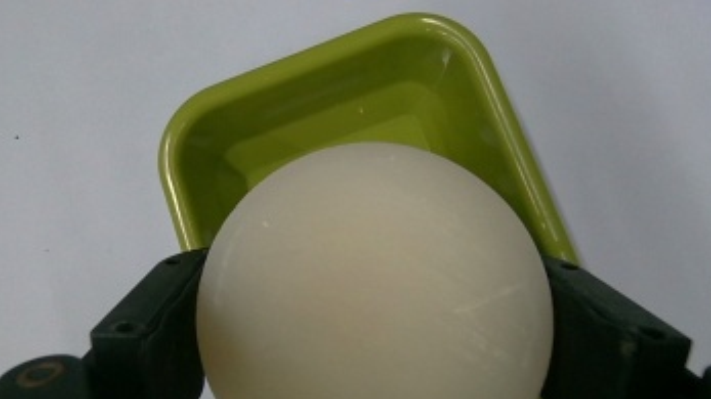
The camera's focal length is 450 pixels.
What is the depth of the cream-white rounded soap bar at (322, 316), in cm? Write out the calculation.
True size ~ 6.0 cm
Edge pixels: (197, 316), (550, 316)
Size in the image = 550 - 197 = 353 px
Depth = focal length * true size / size in the image = 450 * 6.0 / 353 = 7.6 cm
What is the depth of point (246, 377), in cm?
7.3
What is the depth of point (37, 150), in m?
0.17
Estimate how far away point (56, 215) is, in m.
0.16
